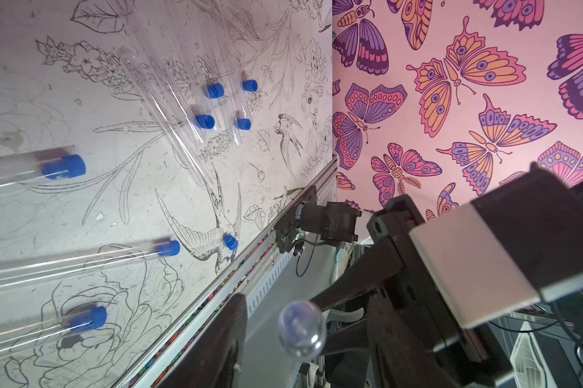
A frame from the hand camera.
**Question:** My fingers vs the tube at (45, 268): how far apart, left to right?
(A) 197 millimeters to the right
(B) 197 millimeters to the left
**Answer:** (B)

**Question:** Give me the range from the camera to the tube at (45, 268).
(A) 360 millimeters
(B) 174 millimeters
**Answer:** (B)

